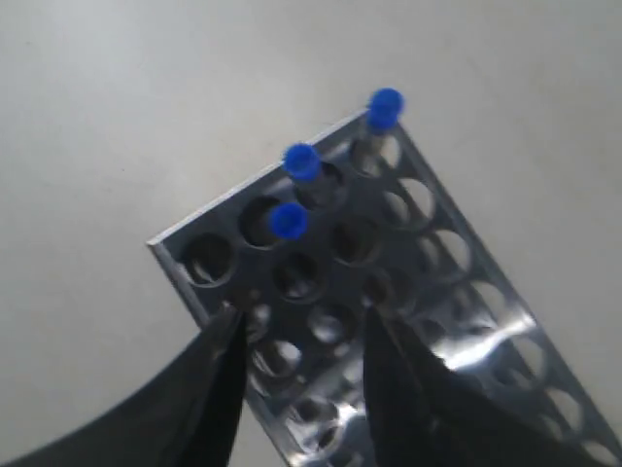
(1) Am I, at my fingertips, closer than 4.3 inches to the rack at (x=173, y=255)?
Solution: Yes.
